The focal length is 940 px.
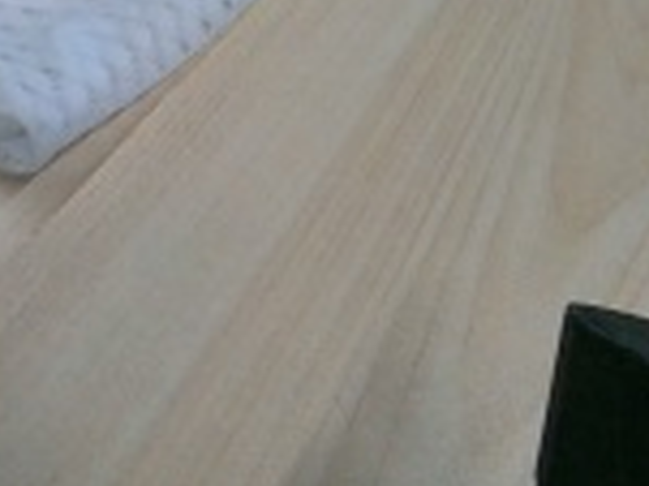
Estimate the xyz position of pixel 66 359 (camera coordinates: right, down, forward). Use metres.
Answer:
(-0.035, 0.016, 0.124)

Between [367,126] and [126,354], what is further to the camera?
[367,126]

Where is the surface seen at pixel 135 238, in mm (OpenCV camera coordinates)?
(-28, -1, 137)

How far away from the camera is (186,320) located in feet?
0.43

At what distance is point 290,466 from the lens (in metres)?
0.13

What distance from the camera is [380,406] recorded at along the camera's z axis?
135mm

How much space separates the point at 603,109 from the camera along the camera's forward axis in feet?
0.58

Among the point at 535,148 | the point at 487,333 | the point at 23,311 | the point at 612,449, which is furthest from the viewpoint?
the point at 535,148

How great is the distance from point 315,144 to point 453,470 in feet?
0.18

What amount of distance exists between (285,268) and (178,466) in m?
0.04

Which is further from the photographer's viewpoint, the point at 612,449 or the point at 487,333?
the point at 487,333

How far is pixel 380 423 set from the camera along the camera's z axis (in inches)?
5.25

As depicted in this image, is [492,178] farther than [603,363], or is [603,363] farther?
[492,178]

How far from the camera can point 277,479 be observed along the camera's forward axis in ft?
0.41

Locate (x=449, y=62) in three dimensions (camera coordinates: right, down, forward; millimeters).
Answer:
(20, -31, 174)

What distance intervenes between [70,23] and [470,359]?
0.08m

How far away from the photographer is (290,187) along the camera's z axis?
15.0 centimetres

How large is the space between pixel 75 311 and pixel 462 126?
0.07m

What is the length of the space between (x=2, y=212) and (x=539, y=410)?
0.08 m

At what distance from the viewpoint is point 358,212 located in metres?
0.15

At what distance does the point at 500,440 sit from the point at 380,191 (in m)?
0.04

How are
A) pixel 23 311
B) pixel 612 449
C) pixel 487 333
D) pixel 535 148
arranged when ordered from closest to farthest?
pixel 612 449 → pixel 23 311 → pixel 487 333 → pixel 535 148

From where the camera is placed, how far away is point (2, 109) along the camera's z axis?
0.465 feet
